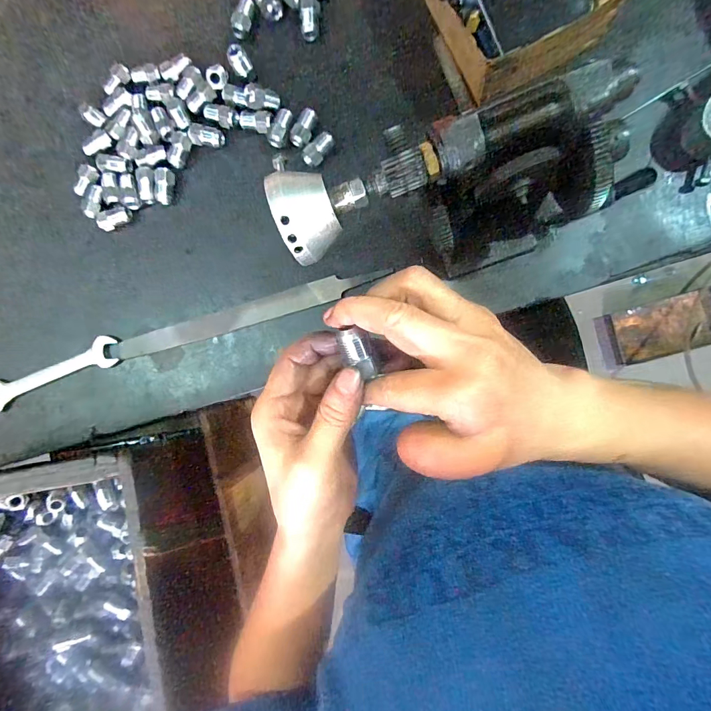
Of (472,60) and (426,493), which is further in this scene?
(472,60)

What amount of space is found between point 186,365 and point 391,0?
41.2 cm

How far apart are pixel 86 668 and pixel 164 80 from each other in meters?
0.61

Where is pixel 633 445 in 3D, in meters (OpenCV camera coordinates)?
(0.153, 0.050, 0.218)

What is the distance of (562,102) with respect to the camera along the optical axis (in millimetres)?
205

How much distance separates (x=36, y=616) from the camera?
408 mm

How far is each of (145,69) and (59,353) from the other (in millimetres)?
335

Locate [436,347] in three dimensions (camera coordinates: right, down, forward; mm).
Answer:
(38, -4, 187)

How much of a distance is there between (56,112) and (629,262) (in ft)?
2.04

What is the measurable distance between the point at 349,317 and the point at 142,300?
12.98 inches

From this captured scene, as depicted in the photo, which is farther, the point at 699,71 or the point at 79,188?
the point at 79,188

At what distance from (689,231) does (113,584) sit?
64.8 cm

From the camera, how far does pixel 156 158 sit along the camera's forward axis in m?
0.41

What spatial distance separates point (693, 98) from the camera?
33.9cm

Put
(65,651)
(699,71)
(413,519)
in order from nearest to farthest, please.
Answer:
(413,519), (699,71), (65,651)

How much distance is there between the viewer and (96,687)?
39.5 cm

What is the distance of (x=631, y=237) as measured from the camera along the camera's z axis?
1.173 feet

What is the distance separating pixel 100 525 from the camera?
396mm

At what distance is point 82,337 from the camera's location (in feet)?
1.54

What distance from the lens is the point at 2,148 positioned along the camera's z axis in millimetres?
460

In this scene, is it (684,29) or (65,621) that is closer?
(684,29)

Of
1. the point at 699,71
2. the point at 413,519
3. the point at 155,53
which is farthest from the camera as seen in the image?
the point at 155,53

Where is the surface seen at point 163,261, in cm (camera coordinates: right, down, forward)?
(-20.7, -10.1, 42.3)
